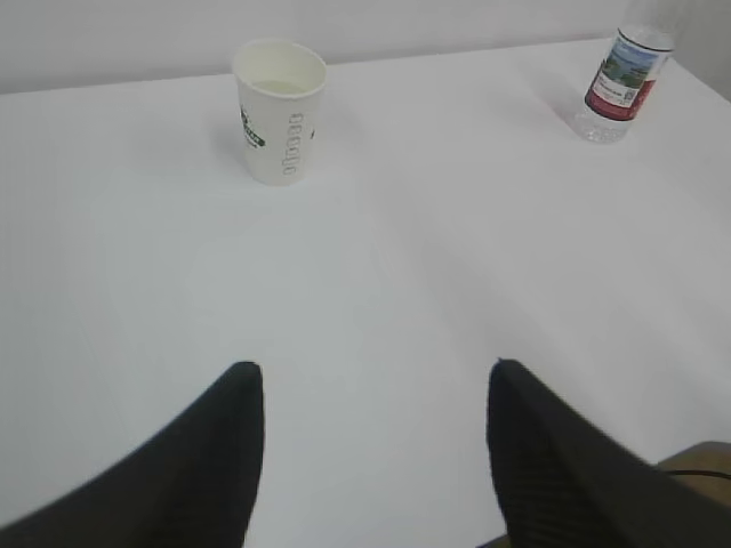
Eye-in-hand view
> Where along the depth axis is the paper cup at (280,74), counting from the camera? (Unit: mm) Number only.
545
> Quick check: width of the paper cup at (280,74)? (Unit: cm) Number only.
6.9
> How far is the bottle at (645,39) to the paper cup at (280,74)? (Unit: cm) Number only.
38.6
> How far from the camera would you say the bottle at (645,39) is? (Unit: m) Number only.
0.599
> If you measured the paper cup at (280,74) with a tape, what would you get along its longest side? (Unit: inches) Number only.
5.3
